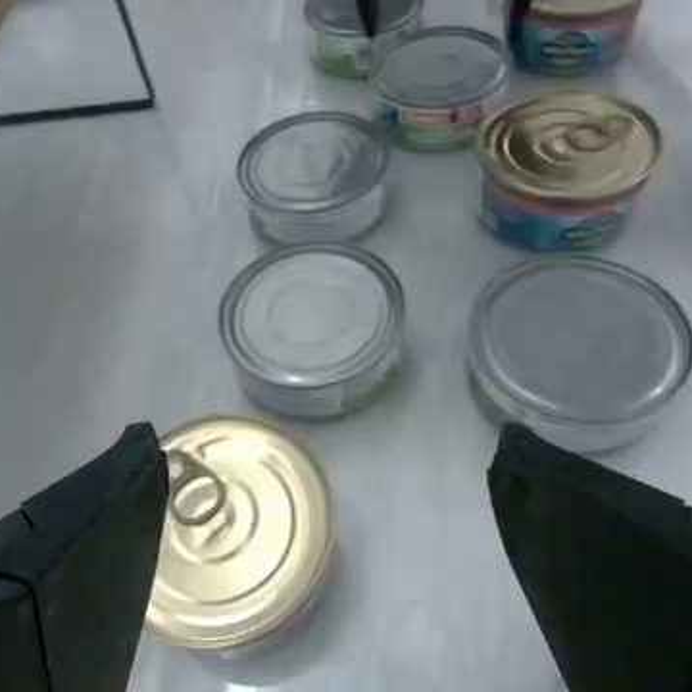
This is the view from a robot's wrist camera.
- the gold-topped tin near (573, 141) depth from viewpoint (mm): 304
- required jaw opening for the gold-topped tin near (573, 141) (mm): 83
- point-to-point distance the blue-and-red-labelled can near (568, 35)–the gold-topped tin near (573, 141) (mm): 120
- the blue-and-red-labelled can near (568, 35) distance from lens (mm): 377
